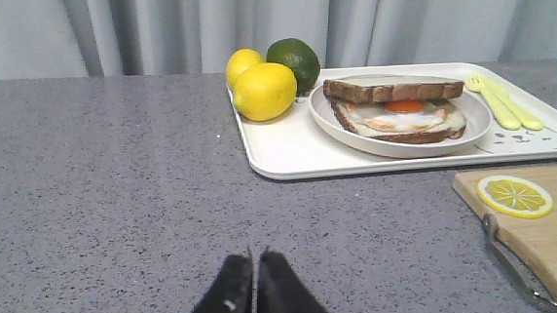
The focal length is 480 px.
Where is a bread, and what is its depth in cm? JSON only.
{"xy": [367, 88], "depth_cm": 49.3}
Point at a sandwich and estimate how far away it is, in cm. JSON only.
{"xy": [389, 107], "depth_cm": 52.6}
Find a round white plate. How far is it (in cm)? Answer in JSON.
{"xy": [478, 114], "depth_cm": 54.5}
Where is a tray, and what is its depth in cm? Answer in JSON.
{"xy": [287, 148], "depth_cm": 51.2}
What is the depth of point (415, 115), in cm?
52.2
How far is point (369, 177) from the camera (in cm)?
46.7
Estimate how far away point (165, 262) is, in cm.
36.2
